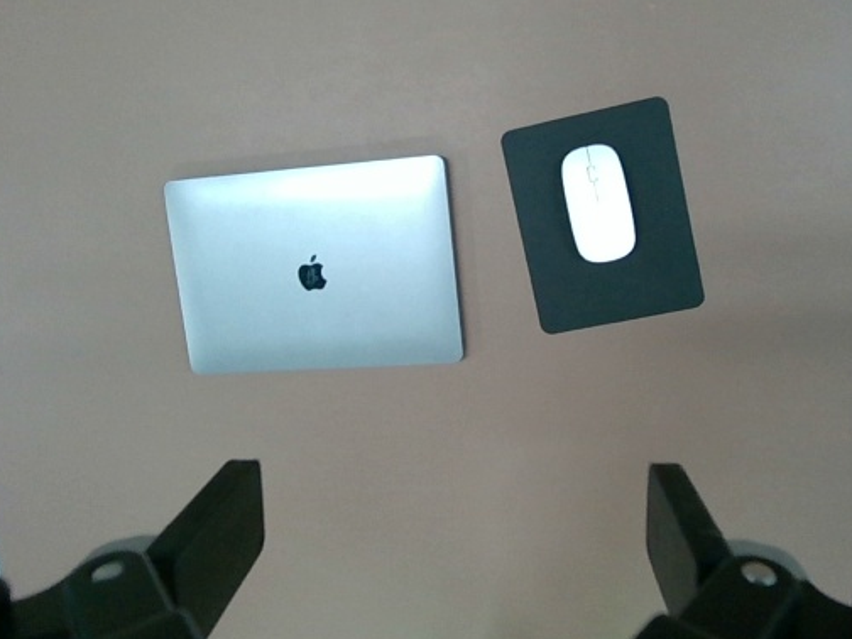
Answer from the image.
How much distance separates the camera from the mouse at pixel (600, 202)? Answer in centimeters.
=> Close to 62.0 cm.
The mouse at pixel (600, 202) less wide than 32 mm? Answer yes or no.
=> no
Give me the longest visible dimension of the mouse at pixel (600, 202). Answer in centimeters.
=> 11.1 cm end to end.
